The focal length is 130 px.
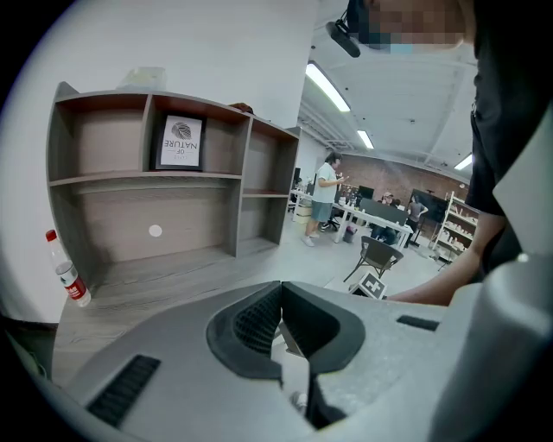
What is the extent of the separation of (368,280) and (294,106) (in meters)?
0.84

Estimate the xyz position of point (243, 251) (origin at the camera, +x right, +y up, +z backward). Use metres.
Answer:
(-0.162, -0.157, -0.584)

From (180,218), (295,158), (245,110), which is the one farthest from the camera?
(295,158)

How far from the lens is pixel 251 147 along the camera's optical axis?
53.0cm

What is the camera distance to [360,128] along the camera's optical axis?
9.040ft

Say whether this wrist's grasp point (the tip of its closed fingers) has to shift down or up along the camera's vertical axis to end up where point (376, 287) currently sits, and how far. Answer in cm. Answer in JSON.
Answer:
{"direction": "down", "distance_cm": 10.6}

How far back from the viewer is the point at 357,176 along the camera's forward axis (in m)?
4.20

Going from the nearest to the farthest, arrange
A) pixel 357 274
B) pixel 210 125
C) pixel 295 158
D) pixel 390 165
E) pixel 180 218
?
1. pixel 210 125
2. pixel 180 218
3. pixel 295 158
4. pixel 357 274
5. pixel 390 165

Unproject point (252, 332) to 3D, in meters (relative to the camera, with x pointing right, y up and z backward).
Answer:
(-0.016, -0.074, -0.067)

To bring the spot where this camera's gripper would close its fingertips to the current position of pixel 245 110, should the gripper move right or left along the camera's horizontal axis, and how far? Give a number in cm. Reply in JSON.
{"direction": "left", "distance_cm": 10.9}

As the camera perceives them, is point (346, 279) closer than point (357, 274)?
Yes

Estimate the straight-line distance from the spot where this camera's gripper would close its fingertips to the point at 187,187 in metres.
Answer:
0.49

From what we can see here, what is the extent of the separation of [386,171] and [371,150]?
0.91m

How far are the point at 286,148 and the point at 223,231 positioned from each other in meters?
0.50

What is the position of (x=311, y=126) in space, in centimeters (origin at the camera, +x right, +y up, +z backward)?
(101.2, 278.1, -342.5)

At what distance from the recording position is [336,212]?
2.90 meters

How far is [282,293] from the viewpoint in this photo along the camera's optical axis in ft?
0.33

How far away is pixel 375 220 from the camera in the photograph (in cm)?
182.6

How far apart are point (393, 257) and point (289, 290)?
158.7 cm

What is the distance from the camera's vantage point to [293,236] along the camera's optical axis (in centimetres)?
245.4

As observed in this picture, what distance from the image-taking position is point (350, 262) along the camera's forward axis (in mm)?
1867

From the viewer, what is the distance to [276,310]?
0.306 feet

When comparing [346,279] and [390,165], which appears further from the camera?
[390,165]

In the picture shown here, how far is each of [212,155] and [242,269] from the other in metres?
0.46

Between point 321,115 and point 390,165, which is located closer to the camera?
point 321,115

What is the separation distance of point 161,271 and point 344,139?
5.07 m

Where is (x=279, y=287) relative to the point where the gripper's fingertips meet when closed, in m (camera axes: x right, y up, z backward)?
(-0.007, -0.003, 0.012)
